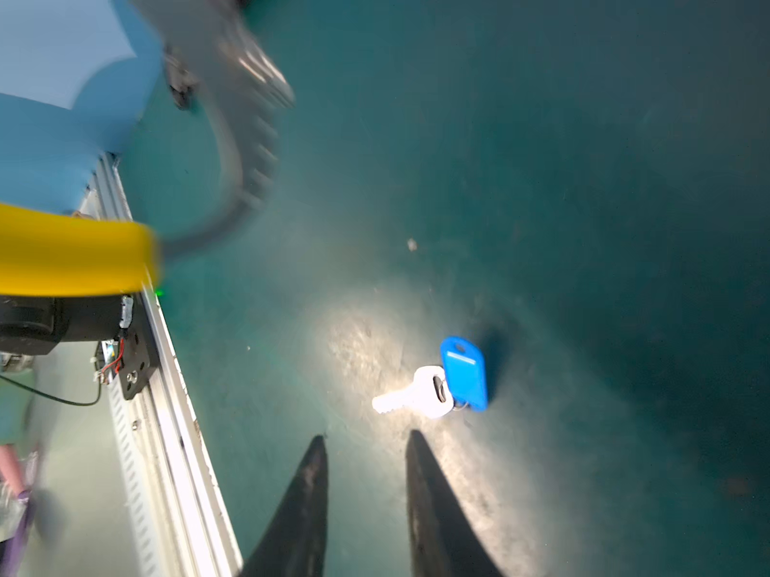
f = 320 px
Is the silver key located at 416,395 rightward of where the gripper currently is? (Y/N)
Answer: Y.
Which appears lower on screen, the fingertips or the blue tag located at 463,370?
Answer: The fingertips.
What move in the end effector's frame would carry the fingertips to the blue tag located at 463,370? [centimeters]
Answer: Right by 5.3 cm, down by 3.0 cm and forward by 6.0 cm.
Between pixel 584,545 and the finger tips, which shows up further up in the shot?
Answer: The finger tips.
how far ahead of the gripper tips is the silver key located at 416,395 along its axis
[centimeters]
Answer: ~8.0 cm.
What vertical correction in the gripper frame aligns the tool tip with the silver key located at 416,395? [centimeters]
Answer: Down by 6.7 cm.
